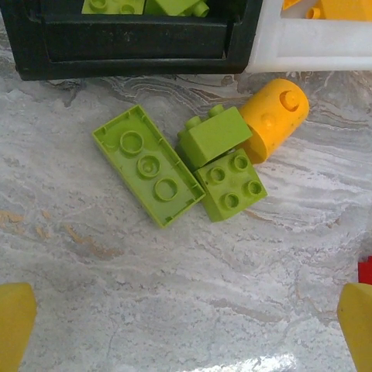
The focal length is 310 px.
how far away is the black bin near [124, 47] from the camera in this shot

Looks like 0.150 metres.

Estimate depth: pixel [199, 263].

Looks like 0.177 metres.

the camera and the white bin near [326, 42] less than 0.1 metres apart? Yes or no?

No.

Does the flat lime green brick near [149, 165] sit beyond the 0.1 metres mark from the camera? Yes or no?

Yes.

